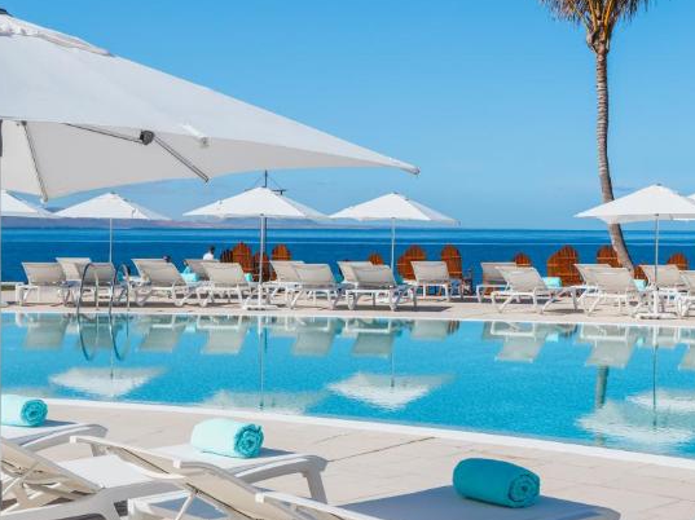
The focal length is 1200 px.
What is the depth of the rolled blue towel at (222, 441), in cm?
514.1
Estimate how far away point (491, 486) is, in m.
4.398
